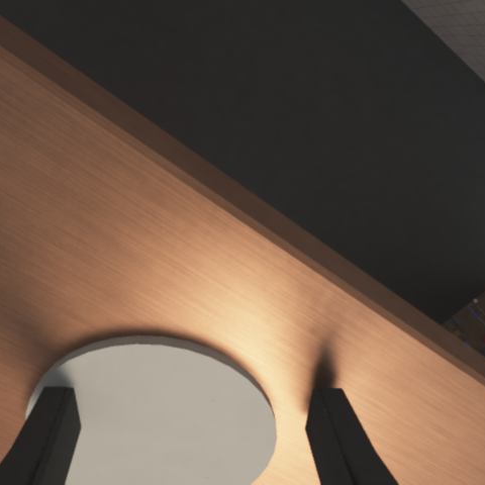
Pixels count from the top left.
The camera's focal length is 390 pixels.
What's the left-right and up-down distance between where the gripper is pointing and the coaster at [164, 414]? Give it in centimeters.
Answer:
1.0 to the left, 0.3 down
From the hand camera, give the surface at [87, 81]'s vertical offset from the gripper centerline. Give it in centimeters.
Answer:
10.2 up
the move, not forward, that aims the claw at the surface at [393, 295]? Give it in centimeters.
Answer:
7.4 to the right, 2.9 up
